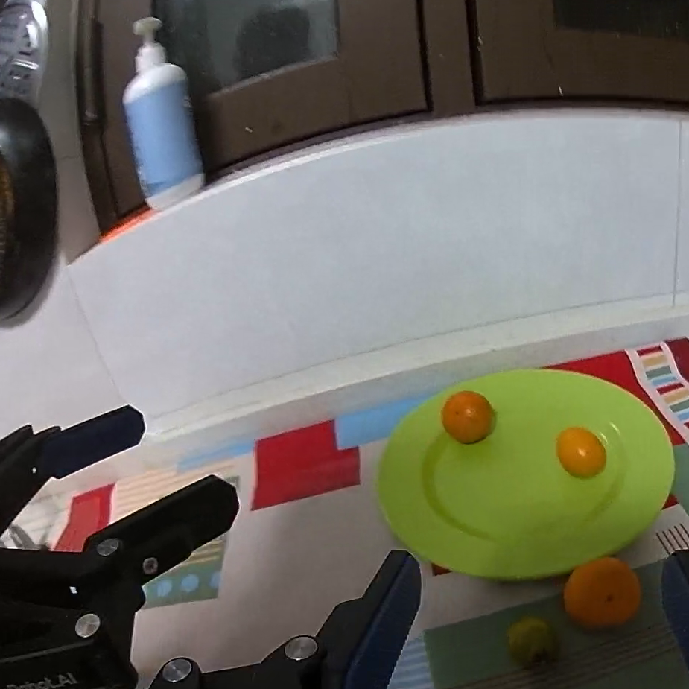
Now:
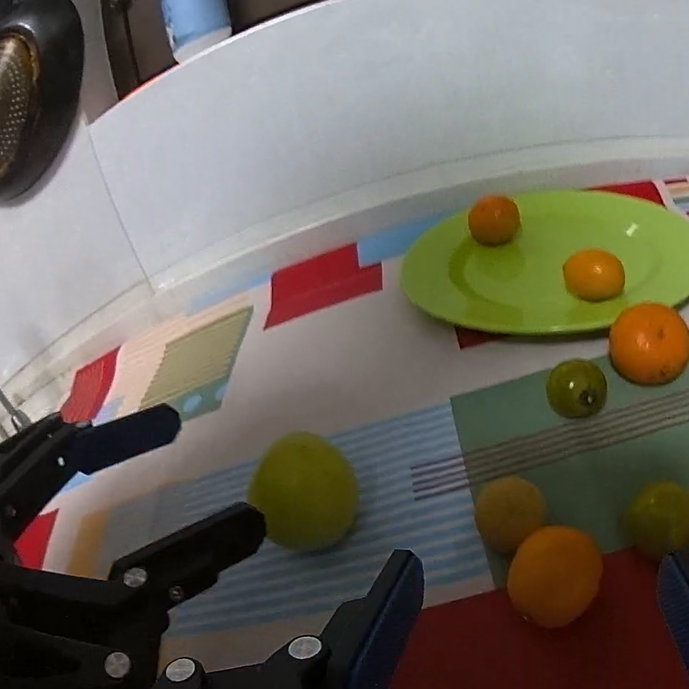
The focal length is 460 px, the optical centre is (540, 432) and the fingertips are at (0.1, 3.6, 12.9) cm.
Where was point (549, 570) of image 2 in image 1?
out of view
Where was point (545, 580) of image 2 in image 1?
out of view
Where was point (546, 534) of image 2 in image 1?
out of view
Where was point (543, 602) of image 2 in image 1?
out of view
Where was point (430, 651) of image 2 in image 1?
out of view
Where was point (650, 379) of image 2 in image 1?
[600, 630]
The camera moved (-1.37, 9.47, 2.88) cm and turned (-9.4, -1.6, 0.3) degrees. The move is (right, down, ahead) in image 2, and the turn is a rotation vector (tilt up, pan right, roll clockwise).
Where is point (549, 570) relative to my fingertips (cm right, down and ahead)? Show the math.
Same point in image 1: out of view, so can't triangulate
Estimated depth ≈ 14.1 cm
Right of the camera ≈ 0.3 cm
Down from the camera ≈ 4.4 cm
Offset = (right, down, depth) - fingertips = (0.3, 4.4, 14.1) - (0.1, 3.6, 12.9) = (0.2, 0.8, 1.2) cm
Between the fingers? maybe
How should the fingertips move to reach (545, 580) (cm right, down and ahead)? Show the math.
Same point in image 1: out of view, so can't triangulate
Estimated depth ≈ 14.0 cm
Right of the camera ≈ 0.1 cm
Down from the camera ≈ 4.7 cm
Offset = (right, down, depth) - fingertips = (0.1, 4.7, 14.0) - (0.1, 3.6, 12.9) = (0.0, 1.1, 1.1) cm
Between the fingers? maybe
